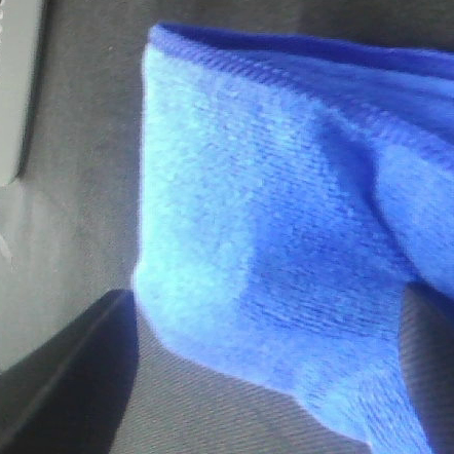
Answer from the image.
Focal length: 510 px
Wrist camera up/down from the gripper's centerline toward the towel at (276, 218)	Up
